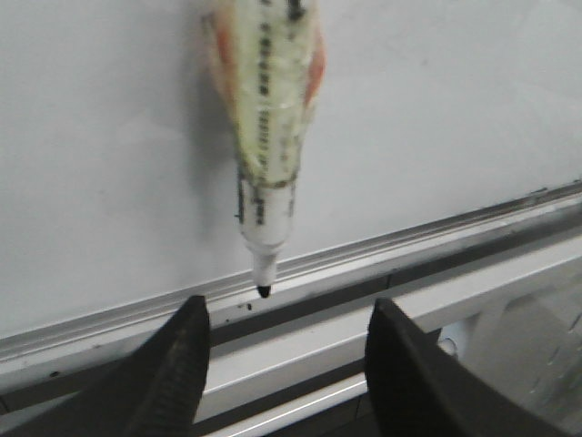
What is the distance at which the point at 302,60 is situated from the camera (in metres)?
0.095

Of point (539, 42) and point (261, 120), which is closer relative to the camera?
point (261, 120)

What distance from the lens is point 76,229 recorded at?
12.3cm

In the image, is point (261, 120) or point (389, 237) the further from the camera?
point (389, 237)

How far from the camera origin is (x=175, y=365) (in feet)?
0.268

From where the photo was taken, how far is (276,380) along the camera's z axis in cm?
20.1

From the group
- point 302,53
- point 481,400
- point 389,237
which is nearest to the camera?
point 481,400

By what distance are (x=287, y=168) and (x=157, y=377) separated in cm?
5.6

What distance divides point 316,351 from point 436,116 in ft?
0.373

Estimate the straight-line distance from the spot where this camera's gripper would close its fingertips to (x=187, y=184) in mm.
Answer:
50

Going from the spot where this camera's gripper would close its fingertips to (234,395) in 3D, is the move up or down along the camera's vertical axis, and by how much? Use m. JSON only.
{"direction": "down", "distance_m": 0.050}

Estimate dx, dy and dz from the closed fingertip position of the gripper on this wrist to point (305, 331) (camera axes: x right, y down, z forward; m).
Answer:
(0.007, 0.027, 0.089)

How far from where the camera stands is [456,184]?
183mm

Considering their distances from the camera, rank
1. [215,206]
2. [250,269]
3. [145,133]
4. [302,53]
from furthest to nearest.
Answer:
1. [250,269]
2. [215,206]
3. [145,133]
4. [302,53]

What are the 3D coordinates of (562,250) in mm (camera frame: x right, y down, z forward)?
(158, 29, 264)

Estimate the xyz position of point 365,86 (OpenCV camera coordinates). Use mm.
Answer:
(22, -34, 136)

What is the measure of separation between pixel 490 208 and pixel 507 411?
0.487 ft

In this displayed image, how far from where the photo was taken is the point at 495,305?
255 mm

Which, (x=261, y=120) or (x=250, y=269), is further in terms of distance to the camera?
(x=250, y=269)

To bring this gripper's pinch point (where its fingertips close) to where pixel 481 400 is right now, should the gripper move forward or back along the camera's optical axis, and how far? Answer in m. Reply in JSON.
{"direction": "back", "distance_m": 0.044}

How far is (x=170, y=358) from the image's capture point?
81 mm

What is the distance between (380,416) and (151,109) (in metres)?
0.091

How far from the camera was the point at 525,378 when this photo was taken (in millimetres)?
386

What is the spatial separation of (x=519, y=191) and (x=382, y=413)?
14.4 cm

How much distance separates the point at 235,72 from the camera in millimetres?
98

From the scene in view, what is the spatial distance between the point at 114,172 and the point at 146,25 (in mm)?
38

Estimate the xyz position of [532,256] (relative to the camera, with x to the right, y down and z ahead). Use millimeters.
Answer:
(136, 32, 256)
